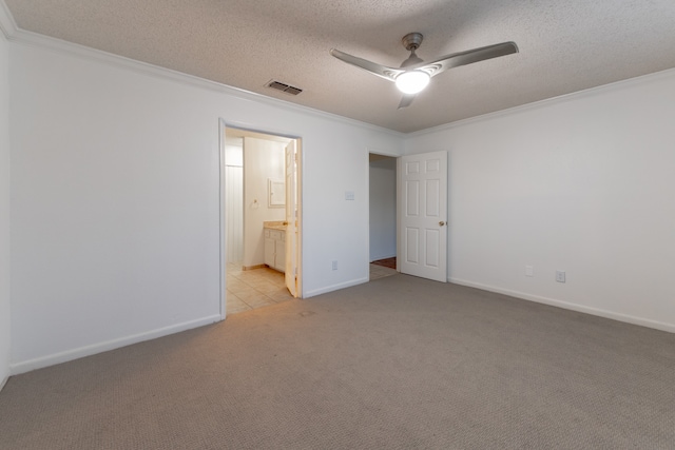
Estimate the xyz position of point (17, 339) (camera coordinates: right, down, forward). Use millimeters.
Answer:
(-2267, 814, 2004)

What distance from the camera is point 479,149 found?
3984mm

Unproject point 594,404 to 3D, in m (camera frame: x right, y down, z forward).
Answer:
(1.52, 1.06, 1.68)

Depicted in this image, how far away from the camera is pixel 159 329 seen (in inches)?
101

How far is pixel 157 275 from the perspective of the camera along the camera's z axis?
8.38 feet

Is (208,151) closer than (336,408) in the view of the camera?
No

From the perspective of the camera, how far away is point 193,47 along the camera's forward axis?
2193mm

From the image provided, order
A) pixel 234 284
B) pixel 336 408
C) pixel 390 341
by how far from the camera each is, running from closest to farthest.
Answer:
pixel 336 408
pixel 390 341
pixel 234 284

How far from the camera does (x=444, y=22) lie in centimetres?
189

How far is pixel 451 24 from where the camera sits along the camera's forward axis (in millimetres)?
1916

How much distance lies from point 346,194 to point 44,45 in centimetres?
314

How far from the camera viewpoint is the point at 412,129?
14.9 feet

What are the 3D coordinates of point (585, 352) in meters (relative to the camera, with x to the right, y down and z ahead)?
(1.99, 1.02, 2.27)

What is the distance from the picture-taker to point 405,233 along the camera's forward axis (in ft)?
16.1

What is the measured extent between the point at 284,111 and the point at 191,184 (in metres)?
1.40

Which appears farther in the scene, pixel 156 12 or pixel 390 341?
pixel 390 341

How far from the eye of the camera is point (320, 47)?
7.18 ft

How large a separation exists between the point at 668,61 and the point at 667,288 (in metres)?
2.04

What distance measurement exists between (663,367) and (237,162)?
641 centimetres

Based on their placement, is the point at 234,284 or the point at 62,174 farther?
the point at 234,284

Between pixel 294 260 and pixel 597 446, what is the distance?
300 centimetres

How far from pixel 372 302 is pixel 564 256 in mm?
2283

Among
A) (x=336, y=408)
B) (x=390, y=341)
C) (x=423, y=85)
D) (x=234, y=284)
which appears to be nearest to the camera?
(x=336, y=408)
